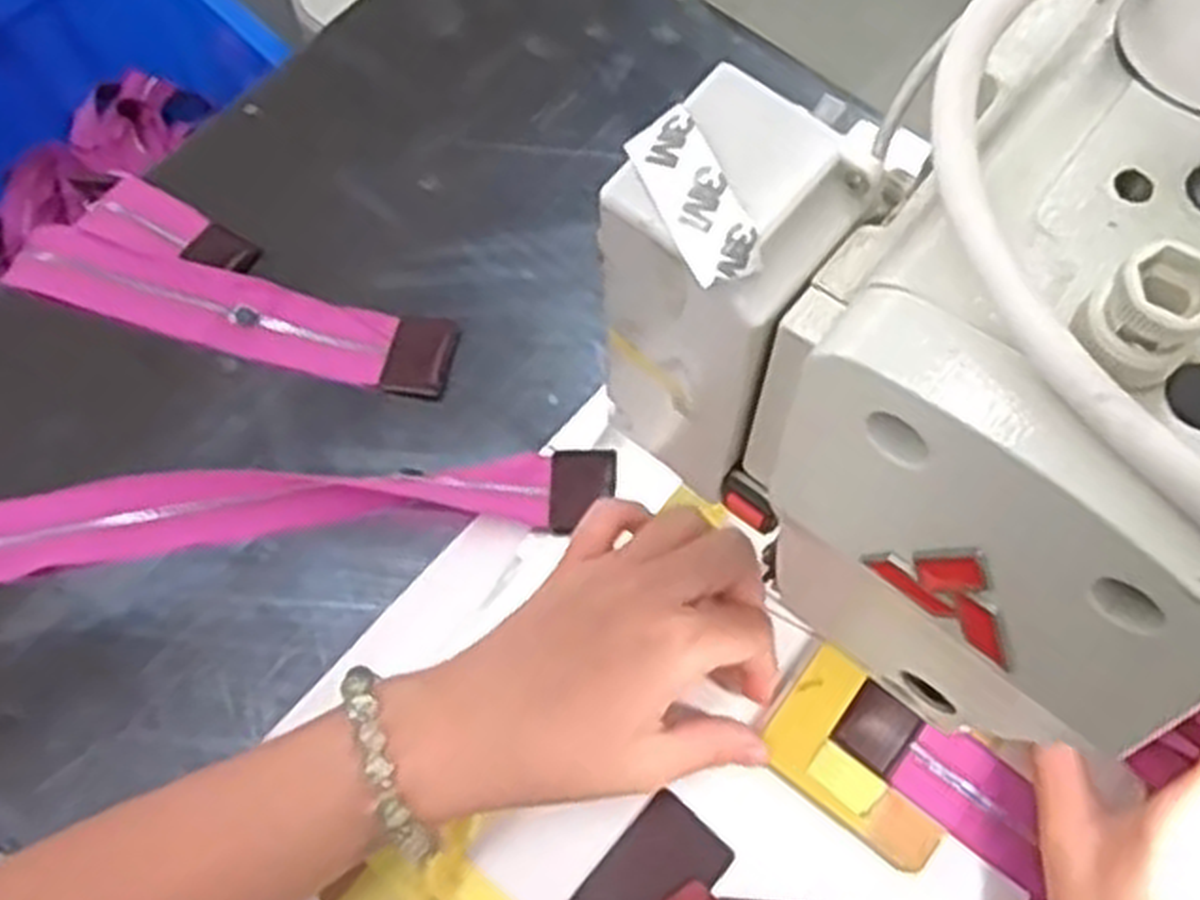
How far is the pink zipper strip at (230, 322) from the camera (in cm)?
49.4
